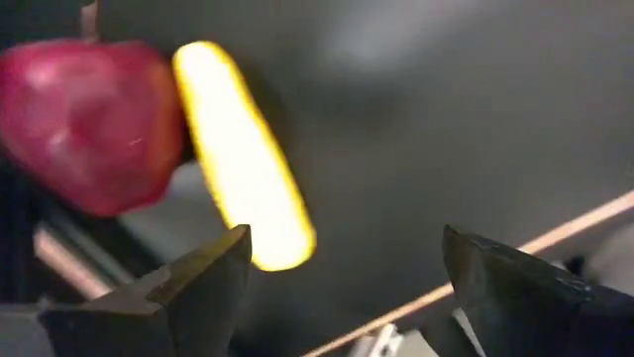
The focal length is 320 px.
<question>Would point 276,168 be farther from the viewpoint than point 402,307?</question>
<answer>no</answer>
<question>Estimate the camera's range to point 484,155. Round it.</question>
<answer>The depth is 19 centimetres.</answer>
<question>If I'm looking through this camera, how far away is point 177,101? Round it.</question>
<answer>Looks like 15 centimetres.</answer>
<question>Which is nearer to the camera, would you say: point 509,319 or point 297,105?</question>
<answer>Point 509,319 is nearer.</answer>
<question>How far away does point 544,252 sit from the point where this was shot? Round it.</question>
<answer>About 22 centimetres from the camera.</answer>
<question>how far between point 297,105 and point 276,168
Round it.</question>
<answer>Around 4 centimetres.</answer>
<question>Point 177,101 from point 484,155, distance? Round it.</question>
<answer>Close to 17 centimetres.</answer>
